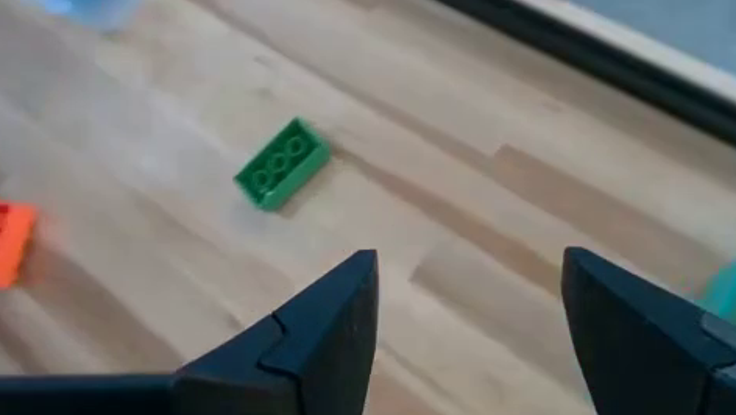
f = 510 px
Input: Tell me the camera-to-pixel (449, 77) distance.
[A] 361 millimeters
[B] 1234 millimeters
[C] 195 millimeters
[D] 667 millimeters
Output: A
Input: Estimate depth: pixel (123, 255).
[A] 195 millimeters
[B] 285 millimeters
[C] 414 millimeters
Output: C
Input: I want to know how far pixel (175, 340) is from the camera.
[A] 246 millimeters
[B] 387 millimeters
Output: B
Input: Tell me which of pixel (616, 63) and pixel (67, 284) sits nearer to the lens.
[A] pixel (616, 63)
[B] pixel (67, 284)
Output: A
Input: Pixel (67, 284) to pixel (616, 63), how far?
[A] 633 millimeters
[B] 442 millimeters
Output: B
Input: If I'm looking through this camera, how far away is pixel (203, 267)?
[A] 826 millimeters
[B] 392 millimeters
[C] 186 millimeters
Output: B
